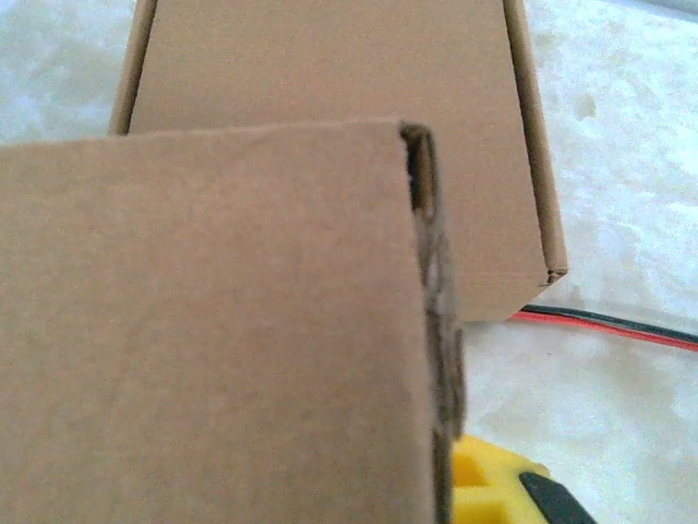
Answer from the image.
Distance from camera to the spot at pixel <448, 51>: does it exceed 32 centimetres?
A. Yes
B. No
B
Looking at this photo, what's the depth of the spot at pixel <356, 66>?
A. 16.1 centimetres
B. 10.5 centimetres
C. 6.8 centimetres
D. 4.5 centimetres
A
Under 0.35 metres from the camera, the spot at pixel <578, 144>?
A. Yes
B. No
A
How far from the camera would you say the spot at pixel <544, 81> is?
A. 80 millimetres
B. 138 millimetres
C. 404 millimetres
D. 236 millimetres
D
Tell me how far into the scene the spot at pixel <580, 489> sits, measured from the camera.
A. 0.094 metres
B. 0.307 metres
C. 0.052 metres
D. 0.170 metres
D
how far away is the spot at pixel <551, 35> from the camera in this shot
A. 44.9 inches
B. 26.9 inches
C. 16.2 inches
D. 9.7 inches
D
